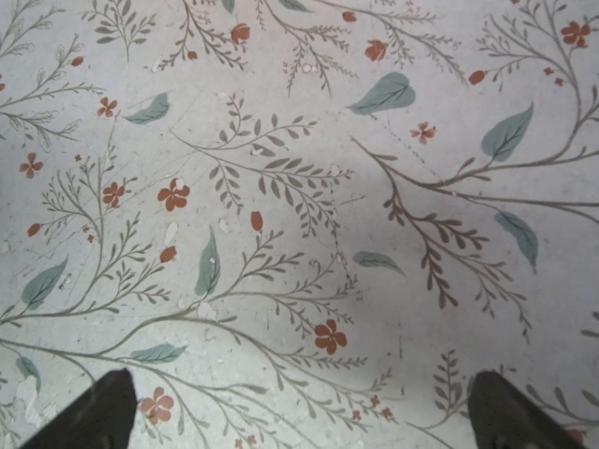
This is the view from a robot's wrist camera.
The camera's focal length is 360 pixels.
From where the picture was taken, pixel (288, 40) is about 19 cm away.
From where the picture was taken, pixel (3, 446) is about 19 cm away.
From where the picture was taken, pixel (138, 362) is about 19 cm away.
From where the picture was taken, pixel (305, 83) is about 19 cm away.
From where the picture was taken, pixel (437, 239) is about 17 cm away.
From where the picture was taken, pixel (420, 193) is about 17 cm away.
